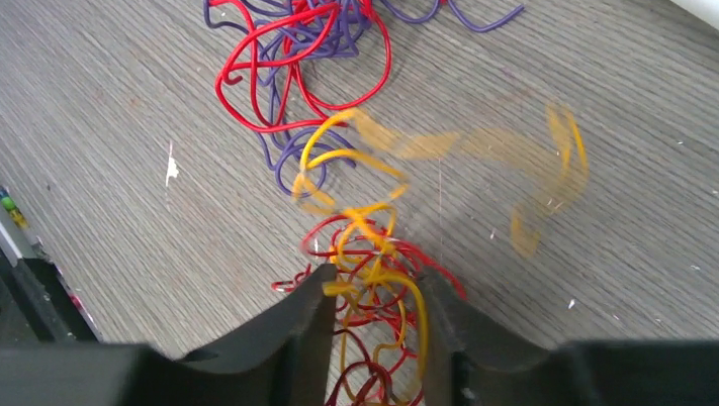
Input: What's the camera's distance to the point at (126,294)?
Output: 9.3 inches
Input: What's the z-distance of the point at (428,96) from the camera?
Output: 6.8 inches
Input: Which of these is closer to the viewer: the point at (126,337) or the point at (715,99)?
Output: The point at (715,99)
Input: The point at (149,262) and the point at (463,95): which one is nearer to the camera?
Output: The point at (463,95)
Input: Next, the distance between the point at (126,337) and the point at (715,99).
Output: 10.8 inches
